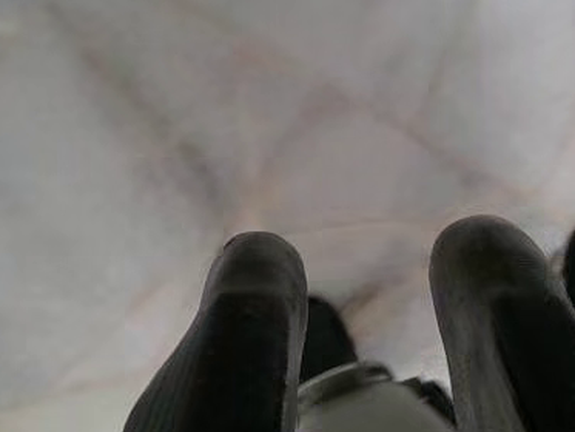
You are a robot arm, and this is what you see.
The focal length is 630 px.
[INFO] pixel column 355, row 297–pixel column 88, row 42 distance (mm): 382
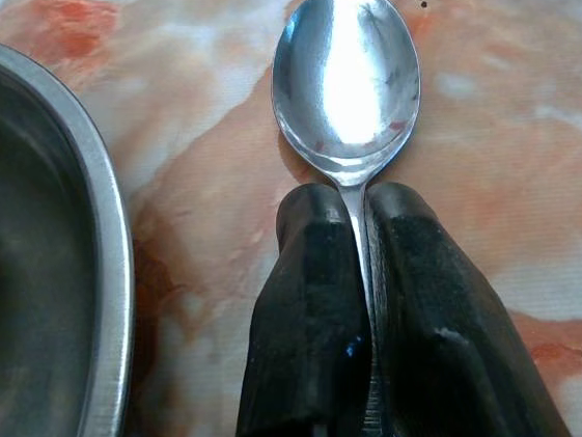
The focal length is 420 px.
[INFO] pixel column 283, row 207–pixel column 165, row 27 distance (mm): 98
